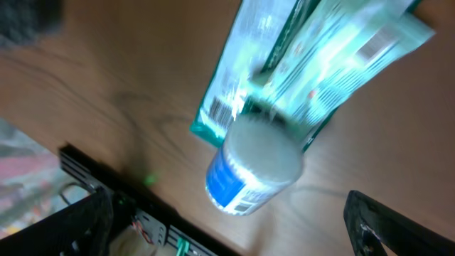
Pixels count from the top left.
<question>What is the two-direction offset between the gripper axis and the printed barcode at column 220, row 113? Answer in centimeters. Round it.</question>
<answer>1 left, 3 down</answer>
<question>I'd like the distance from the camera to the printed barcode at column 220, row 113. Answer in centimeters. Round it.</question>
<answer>28</answer>
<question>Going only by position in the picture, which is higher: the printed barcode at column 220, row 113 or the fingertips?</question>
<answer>the printed barcode at column 220, row 113</answer>
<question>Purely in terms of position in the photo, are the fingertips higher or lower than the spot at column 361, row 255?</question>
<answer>higher</answer>
